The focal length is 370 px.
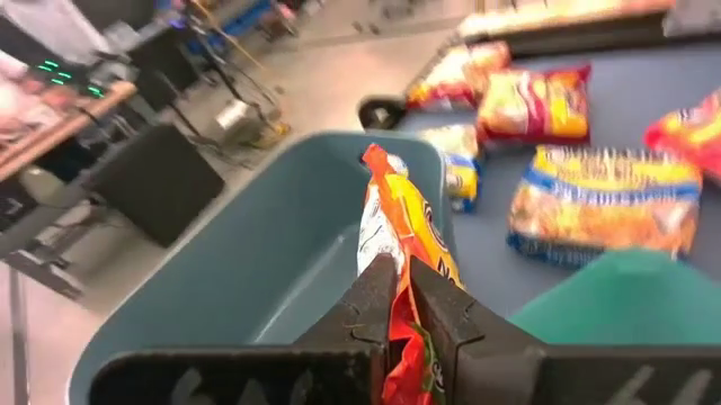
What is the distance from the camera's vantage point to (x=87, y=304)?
2291 millimetres

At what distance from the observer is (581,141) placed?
1.106 feet

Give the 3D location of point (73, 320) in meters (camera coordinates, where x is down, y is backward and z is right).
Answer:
(0.706, -2.227, -1.789)

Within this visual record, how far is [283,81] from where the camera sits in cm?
368.8

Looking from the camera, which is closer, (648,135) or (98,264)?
(648,135)

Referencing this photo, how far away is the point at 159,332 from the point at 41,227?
2726 mm

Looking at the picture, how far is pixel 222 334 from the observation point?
1.089 feet

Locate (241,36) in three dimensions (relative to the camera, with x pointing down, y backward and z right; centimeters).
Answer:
(-211.5, -452.6, -152.3)

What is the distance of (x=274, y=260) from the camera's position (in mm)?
356

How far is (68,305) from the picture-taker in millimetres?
2384

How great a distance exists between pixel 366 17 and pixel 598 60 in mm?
4050

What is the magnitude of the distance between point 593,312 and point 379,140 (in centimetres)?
19.2

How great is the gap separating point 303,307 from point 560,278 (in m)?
0.227

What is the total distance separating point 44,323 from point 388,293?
10.440ft

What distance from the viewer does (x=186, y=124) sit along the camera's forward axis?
319.7cm

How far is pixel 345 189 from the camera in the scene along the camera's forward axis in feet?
1.212

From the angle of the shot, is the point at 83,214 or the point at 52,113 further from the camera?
the point at 83,214

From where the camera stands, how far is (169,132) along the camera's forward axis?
2243 mm

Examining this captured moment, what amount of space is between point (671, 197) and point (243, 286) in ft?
1.140

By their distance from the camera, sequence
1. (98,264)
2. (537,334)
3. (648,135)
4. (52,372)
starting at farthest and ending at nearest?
(98,264) > (52,372) > (648,135) > (537,334)

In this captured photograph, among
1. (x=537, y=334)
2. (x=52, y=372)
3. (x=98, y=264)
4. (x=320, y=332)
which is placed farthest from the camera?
(x=98, y=264)

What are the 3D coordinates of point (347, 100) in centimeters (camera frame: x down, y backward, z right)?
(-79.1, -274.4, -12.2)

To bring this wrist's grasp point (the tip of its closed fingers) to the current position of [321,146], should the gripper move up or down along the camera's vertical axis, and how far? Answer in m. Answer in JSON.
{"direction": "up", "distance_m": 0.075}

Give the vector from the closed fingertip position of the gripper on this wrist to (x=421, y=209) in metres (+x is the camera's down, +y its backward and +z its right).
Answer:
(-0.018, -0.017, 0.010)

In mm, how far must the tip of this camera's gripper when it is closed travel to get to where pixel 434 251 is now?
14

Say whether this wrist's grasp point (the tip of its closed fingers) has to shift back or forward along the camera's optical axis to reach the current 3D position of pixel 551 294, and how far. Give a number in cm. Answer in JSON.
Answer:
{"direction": "forward", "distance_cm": 9.4}

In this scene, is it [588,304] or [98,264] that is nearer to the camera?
[588,304]
